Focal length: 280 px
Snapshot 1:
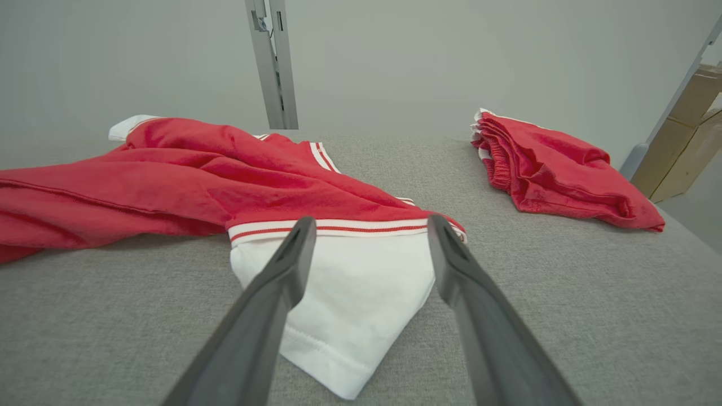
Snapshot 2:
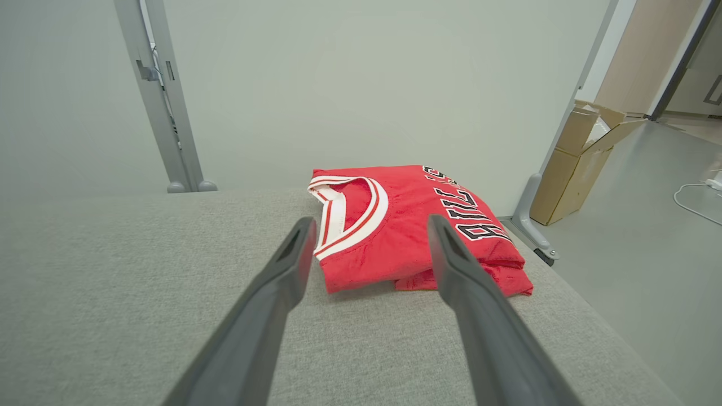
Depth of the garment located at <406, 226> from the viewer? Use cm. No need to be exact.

Around 27 centimetres.

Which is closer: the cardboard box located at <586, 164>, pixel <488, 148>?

Pixel <488, 148>.

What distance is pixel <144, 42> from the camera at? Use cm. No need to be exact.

Around 51 centimetres.

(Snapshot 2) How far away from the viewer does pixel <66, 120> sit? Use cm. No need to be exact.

Around 55 centimetres.

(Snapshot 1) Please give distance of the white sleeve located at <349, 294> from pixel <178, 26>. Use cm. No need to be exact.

Around 72 centimetres.

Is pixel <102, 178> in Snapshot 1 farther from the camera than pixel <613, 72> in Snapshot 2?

No.

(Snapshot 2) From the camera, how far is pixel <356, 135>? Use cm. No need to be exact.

Around 69 centimetres.

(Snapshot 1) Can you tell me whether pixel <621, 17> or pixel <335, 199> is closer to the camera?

Pixel <335, 199>.

